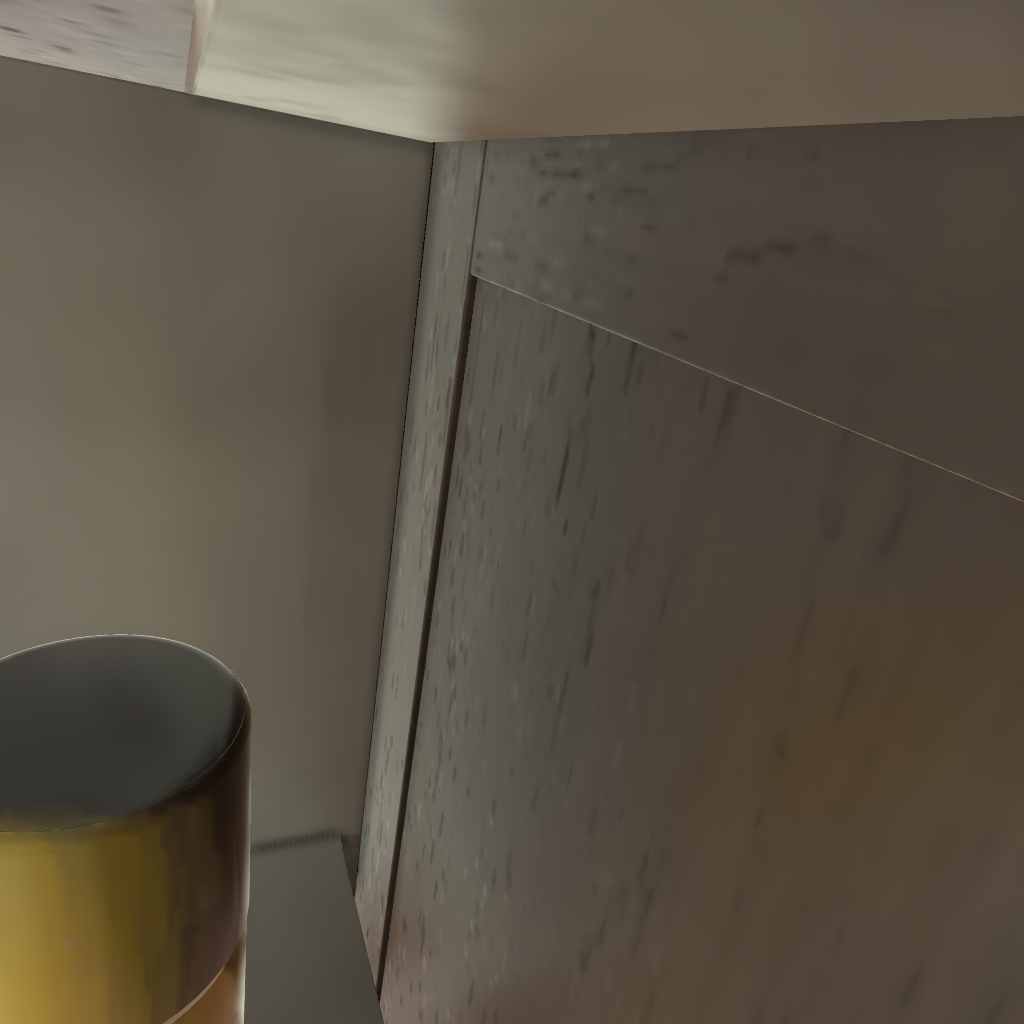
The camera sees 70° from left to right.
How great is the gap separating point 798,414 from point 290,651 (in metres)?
0.266

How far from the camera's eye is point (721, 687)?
5.28 inches

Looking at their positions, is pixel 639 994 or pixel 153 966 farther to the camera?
pixel 639 994

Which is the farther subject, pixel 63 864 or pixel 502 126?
pixel 502 126

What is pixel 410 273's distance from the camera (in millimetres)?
279

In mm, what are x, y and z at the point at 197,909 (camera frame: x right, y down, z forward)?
(-56, 70, 130)

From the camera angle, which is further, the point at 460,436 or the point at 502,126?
the point at 460,436

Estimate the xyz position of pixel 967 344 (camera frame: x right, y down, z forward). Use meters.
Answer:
(0.055, -0.020, 0.088)

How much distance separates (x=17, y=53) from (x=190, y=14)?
284mm

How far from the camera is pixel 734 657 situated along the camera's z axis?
131mm

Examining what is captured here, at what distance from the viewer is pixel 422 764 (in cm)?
30.4

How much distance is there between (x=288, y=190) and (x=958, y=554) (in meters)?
0.238

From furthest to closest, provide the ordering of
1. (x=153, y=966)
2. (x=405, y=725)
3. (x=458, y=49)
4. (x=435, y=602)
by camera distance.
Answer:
(x=405, y=725) > (x=435, y=602) > (x=153, y=966) > (x=458, y=49)

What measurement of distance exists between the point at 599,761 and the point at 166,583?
0.200 metres

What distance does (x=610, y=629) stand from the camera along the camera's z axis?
0.554 ft

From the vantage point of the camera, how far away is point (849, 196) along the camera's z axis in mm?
104

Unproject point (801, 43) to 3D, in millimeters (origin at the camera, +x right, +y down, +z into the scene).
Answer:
(26, -43, 67)

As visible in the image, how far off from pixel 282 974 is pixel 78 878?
0.243 m

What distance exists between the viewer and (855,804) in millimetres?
108

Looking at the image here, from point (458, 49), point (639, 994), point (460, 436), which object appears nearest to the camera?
point (458, 49)

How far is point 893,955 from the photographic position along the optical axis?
0.335ft

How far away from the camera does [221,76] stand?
0.561ft

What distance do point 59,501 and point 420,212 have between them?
0.550ft
